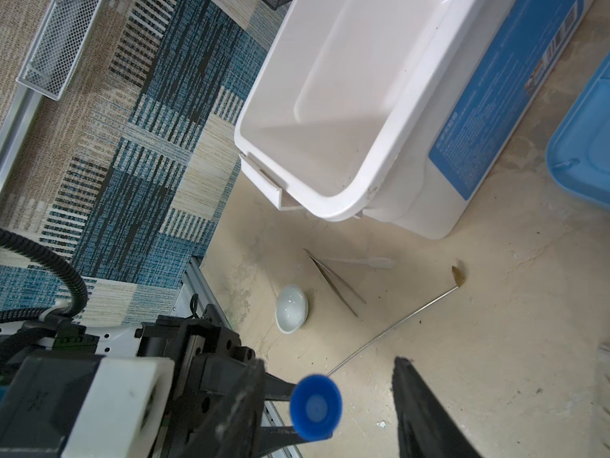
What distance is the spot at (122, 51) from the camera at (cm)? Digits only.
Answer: 59.4
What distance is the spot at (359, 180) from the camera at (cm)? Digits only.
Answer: 15.2
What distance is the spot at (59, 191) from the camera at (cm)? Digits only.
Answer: 62.0
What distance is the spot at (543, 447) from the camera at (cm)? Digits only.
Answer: 18.4
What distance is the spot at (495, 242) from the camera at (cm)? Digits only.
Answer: 23.8
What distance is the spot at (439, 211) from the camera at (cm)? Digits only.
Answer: 23.0
